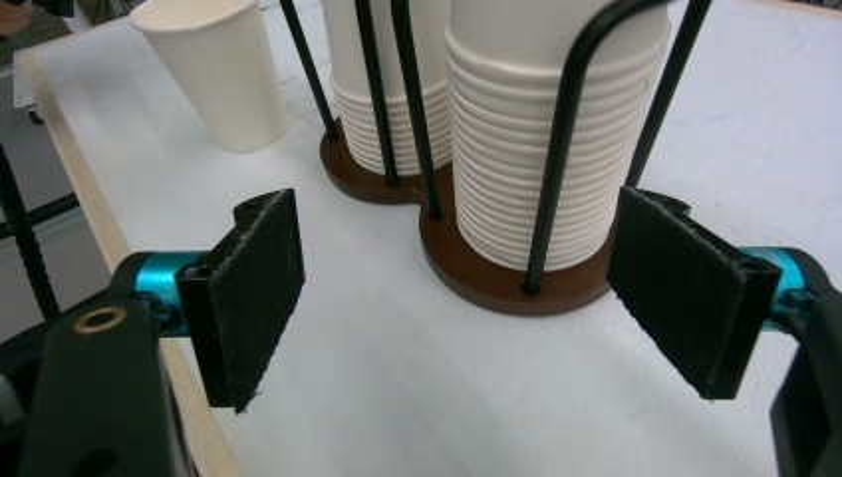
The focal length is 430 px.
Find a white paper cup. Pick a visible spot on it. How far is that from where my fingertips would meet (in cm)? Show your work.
Where the fingertips would meet: pixel (454, 263), depth ≈ 11.2 cm
White paper cup: pixel (205, 34), depth ≈ 23.5 cm
Forward = object depth - fingertip depth = 23.5 - 11.2 = 12.3 cm
Right of the fingertips ≈ -12.7 cm
Down from the fingertips ≈ -11.8 cm
Straight-line distance = √(forward² + right² + down²) = √(12.3² + (-12.7)² + (-11.8)²) = 21.3 cm
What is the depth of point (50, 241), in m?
1.213
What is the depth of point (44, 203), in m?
1.341
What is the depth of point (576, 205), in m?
0.167
